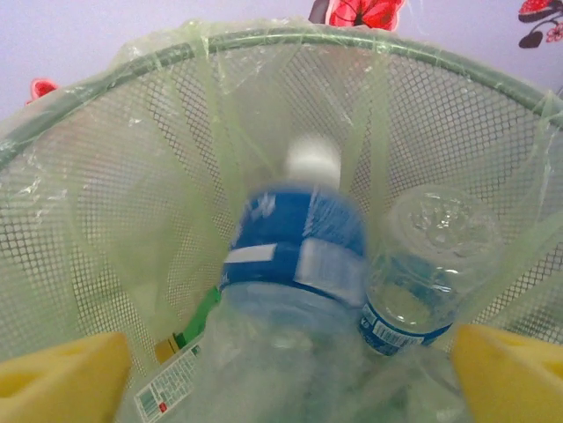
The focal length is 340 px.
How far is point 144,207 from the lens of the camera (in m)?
0.201

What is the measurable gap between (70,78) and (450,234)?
37.5 centimetres

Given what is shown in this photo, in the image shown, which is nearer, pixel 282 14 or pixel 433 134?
pixel 433 134

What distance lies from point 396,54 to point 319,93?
4.7 cm

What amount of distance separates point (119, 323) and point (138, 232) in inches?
2.26

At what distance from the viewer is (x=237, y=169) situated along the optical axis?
9.45 inches

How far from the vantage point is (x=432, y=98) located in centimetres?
18.7

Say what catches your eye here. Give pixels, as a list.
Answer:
- blue-labelled plastic bottle (295, 256)
- lined mesh bin (106, 203)

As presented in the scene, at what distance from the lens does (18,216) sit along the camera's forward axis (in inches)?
5.38

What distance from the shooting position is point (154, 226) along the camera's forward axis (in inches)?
8.42

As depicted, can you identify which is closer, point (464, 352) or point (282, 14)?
point (464, 352)

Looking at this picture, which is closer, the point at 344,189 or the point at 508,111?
the point at 508,111

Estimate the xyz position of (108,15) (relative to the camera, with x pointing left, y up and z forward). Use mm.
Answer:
(155, 174, 300)

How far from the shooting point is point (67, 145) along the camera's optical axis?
152 millimetres

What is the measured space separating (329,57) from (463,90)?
0.073m

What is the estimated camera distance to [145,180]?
0.194 metres

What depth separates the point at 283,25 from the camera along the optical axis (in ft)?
0.603

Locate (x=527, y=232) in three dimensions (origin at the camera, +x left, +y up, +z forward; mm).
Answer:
(-122, -10, 169)
